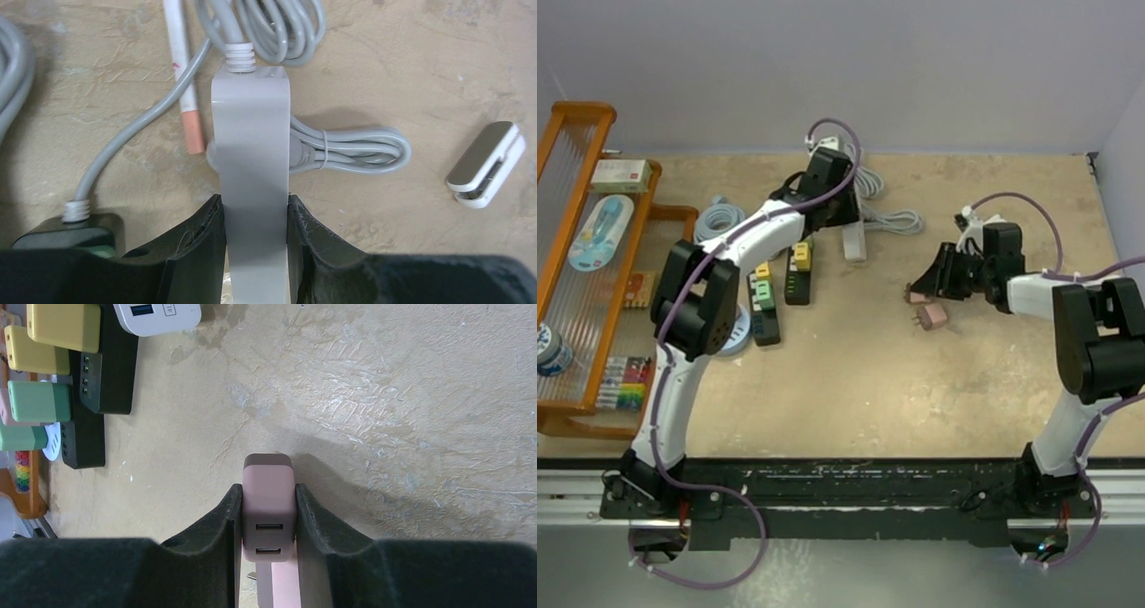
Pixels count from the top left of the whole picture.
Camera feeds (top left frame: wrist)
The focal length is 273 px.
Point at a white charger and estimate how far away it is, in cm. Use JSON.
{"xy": [485, 165], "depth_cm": 27.7}
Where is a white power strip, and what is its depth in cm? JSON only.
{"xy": [251, 146], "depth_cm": 10.4}
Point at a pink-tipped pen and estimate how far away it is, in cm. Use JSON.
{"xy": [189, 102], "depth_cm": 19.6}
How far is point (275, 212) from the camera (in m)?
0.12
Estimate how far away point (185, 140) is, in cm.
20.0
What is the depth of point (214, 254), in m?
0.10
